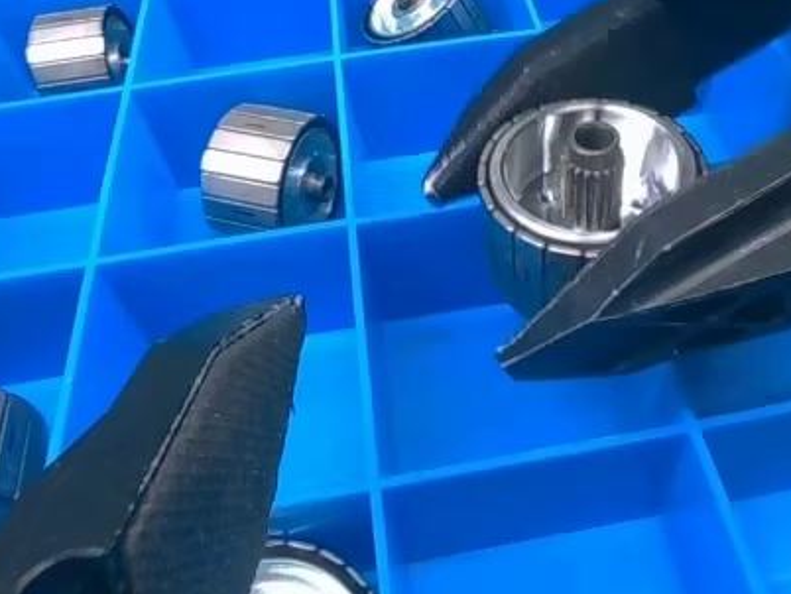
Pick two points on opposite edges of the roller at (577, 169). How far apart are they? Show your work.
True span ~ 3.8 cm
Edge pixels: (488, 244), (649, 111)
Span in the image = sqrt((649 - 488)**2 + (244 - 111)**2) = 209 px
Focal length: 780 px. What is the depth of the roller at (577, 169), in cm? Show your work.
Depth = focal length * true span / span in the image = 780 * 3.8 / 209 = 14.2 cm
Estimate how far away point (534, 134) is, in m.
0.143
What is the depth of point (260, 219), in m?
0.178
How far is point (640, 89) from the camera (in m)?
0.158
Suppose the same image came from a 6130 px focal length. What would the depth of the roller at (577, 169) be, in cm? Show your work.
Depth = focal length * true span / span in the image = 6130 * 3.8 / 209 = 111.5 cm
